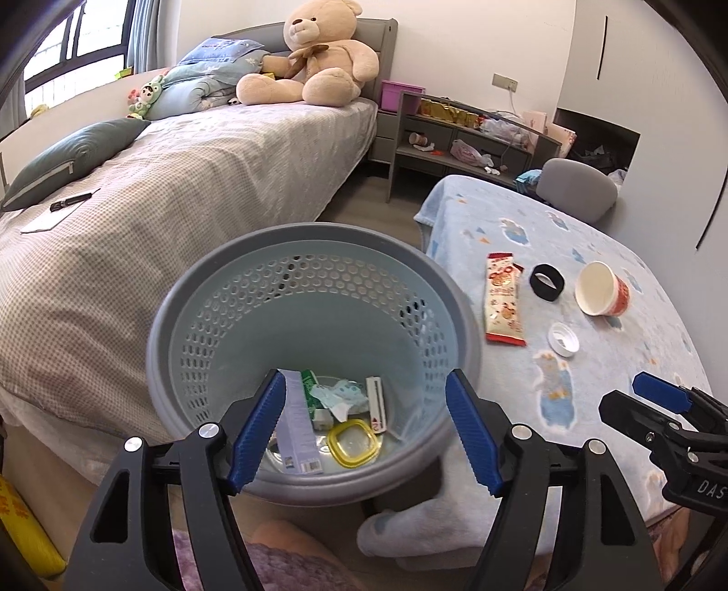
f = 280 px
1. What is the true 3D distance from the yellow lid near (352,447) to the cluttered grey shelf near (455,132) (millimeters)? Format: JSON
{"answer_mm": 1608}
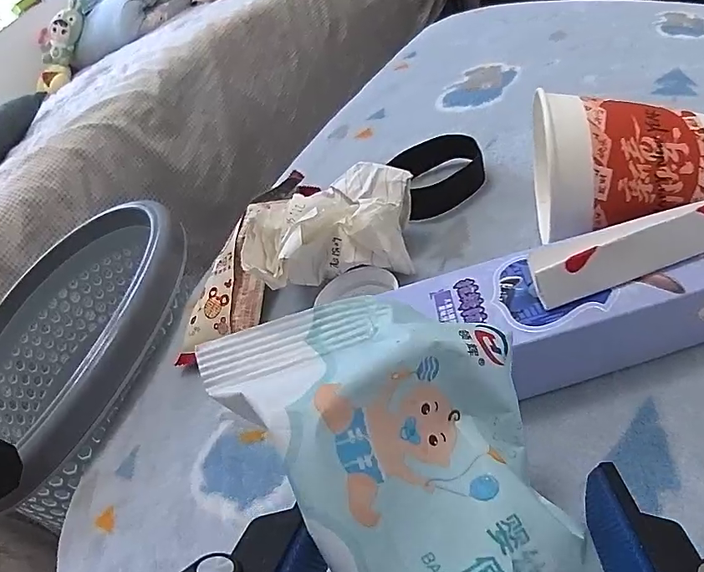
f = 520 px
2. What is the true 3D distance from the purple box near (617,309) to the red paper cup near (625,163) (millimeters)? Format: JSON
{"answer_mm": 62}
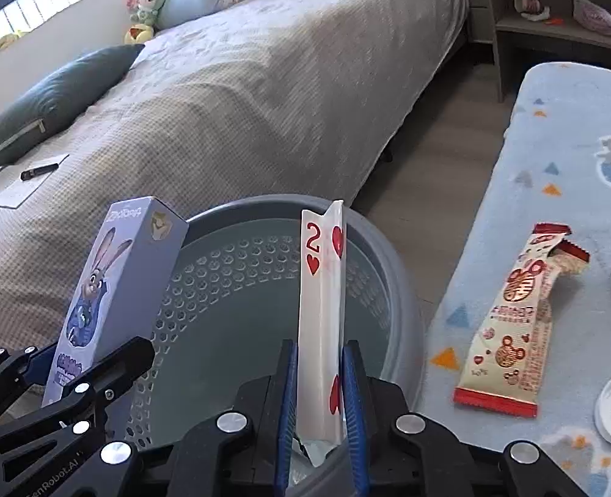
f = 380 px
3. What is the true 3D distance from the basket near (219,287) to the toothpaste box near (103,287) (millimeters)? Format: JSON
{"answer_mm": 197}
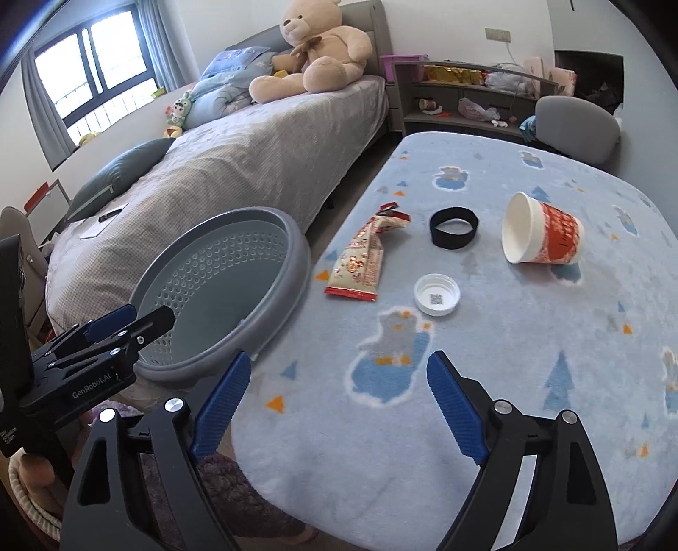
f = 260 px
4. What is the true 3D distance from the red-and-cream snack wrapper near (364,258) to the white cap near (436,294) (millimeters)? Format: JSON
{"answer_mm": 75}
